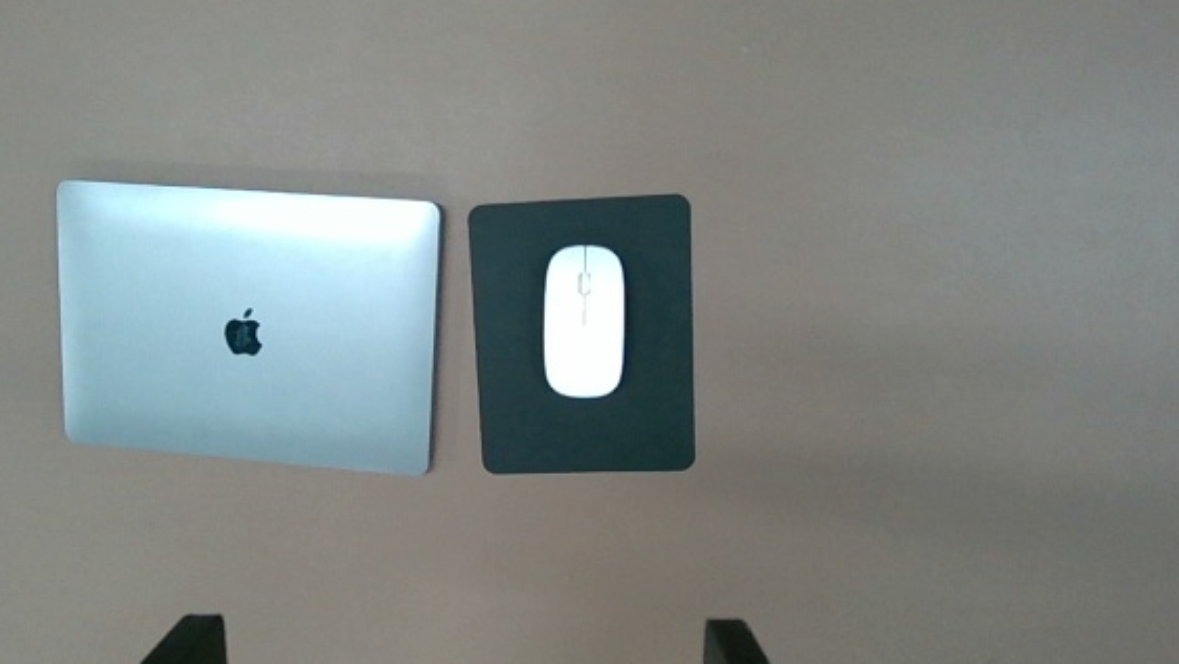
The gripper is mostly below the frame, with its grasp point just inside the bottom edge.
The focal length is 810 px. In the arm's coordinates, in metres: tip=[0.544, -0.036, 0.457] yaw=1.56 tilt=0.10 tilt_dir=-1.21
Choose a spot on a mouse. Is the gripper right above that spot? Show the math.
Mouse: pixel (585, 273)
Spot straight below the gripper: (558, 363)
Offset right in the picture ≈ 0.020 m
Offset up in the picture ≈ 0.066 m
Picture right, in the arm's axes = (cos(yaw), sin(yaw)) = (cos(1.56), sin(1.56)) = (0.011, 1.000)
Picture up, in the arm's axes = (-sin(yaw), cos(yaw)) = (-1.000, 0.011)
Move = offset right × picture right + offset up × picture up = 0.020 × (0.011, 1.000) + 0.066 × (-1.000, 0.011) = (-0.066, 0.021) m
Target = tip + move = (0.544, -0.036) + (-0.066, 0.021) = (0.478, -0.015) m
Length of the move = √((-0.066)² + 0.021²) = 0.069 m
Lined up (within 0.02 m)? 0.069 ≥ 0.02, so no
